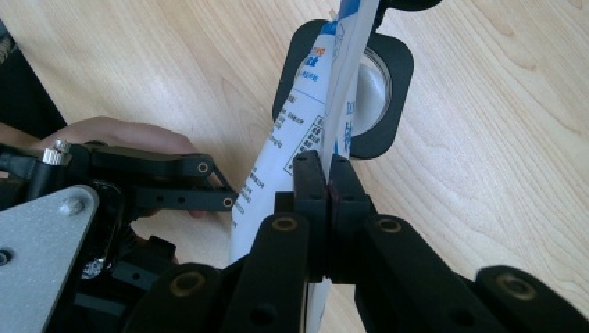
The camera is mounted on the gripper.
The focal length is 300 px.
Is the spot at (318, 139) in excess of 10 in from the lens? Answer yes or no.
no
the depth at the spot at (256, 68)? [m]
0.259 m
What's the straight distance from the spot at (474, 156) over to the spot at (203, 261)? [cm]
24.7 cm
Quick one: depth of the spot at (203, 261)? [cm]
26.2 cm
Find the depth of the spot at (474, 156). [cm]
25.1 cm
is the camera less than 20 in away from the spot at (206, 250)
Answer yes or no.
yes
